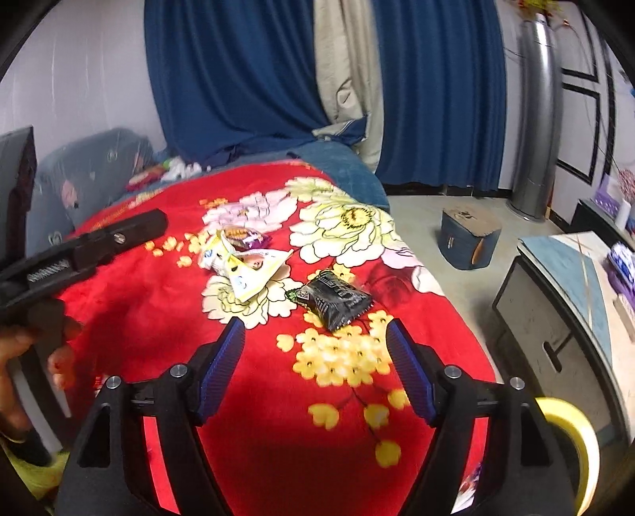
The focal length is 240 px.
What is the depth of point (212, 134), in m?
1.29
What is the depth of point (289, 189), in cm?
42.6
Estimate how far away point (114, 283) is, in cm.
24.6
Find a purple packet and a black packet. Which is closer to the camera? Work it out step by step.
Purple packet: at (246, 238), depth ≈ 27.9 cm
Black packet: at (333, 301), depth ≈ 20.0 cm
Comparison: 20.0 < 27.9
Closer: black packet
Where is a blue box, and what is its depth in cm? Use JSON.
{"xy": [468, 238], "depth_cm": 96.0}
